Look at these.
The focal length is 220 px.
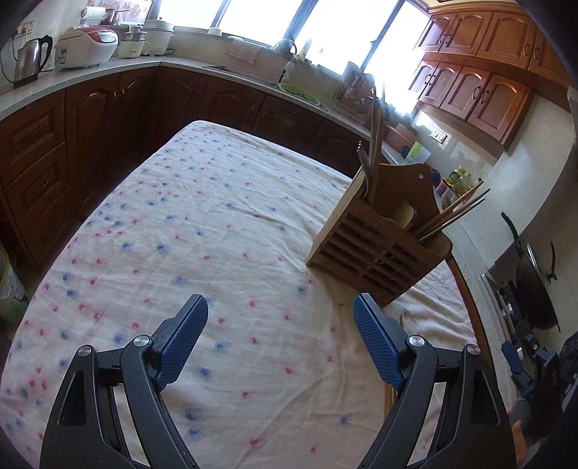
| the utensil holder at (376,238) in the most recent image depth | 24 centimeters |
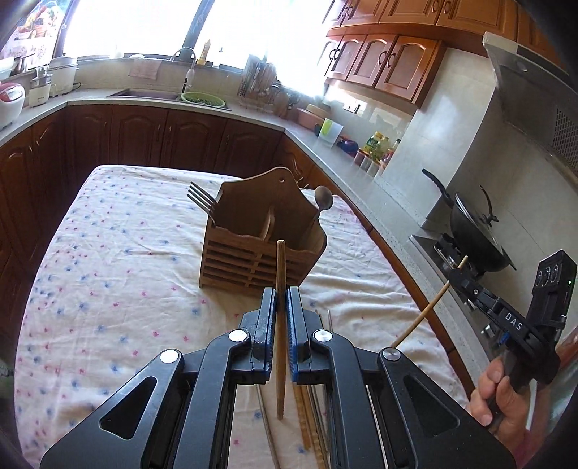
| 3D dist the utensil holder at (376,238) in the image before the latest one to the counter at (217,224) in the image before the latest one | 19 centimeters |
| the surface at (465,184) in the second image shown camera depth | 66 centimeters |
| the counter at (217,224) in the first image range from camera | 28 centimeters |
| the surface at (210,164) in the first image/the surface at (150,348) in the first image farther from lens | the surface at (210,164) in the first image |
